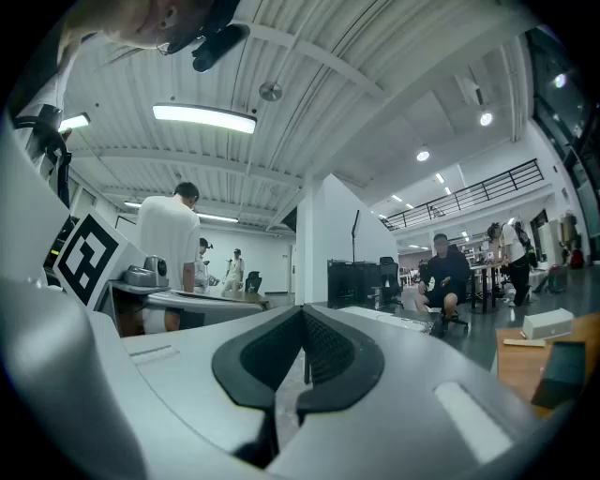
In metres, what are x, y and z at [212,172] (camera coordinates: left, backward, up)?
(1.724, -2.323, 1.208)

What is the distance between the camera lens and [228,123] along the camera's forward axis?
113.4 centimetres

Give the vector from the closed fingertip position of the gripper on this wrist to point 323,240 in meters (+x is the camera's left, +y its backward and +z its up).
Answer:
(-0.314, -1.864, -0.013)

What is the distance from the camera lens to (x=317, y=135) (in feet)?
5.471

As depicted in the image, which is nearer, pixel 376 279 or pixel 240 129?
pixel 240 129

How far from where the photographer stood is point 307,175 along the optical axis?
2264 millimetres

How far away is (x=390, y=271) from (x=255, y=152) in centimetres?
342.8

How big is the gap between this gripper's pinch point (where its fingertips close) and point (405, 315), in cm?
104.8

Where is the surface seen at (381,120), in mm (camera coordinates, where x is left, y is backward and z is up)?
(-837, -1136, 1225)

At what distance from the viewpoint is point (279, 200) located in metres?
3.452

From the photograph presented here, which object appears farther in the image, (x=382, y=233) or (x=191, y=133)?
(x=382, y=233)

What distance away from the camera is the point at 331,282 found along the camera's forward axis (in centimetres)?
210.4

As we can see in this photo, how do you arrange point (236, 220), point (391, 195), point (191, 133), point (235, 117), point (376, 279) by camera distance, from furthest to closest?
point (391, 195) > point (236, 220) > point (376, 279) > point (191, 133) > point (235, 117)

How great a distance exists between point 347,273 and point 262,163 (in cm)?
230.7

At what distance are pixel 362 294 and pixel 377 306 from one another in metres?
1.597

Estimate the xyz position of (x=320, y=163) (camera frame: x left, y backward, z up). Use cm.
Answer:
(-26.8, -196.4, 107.6)

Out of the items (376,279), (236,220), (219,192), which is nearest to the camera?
(376,279)

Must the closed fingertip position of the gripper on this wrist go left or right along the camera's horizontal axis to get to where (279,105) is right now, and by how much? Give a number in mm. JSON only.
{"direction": "left", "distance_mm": 242}

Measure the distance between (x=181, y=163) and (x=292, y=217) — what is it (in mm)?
2688

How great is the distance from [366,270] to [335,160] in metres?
2.021

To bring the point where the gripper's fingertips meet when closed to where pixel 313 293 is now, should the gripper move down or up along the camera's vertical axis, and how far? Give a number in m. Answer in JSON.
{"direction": "down", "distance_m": 0.680}

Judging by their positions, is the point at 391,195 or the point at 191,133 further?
the point at 391,195

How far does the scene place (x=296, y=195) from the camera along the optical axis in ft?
9.008

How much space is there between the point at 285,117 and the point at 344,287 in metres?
2.491

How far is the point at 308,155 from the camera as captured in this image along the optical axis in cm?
203.4

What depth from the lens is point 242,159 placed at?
2067 mm

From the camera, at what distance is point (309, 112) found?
1.342m
